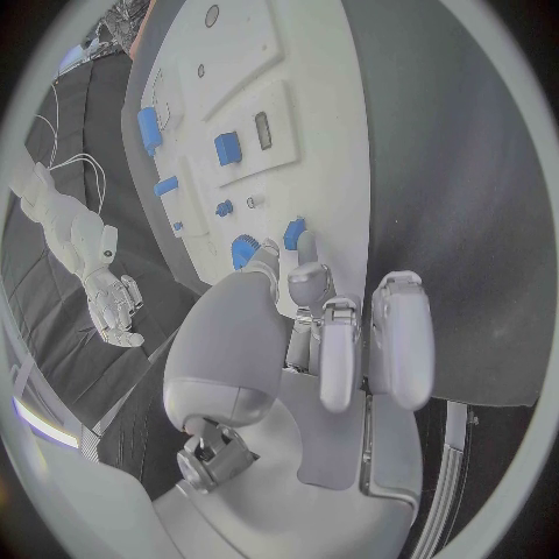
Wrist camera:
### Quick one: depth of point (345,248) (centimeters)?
12.7

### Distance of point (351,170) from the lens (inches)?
3.7

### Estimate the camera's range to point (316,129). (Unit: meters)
0.091

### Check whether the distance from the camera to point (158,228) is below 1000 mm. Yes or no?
Yes

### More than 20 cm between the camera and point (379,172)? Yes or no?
No

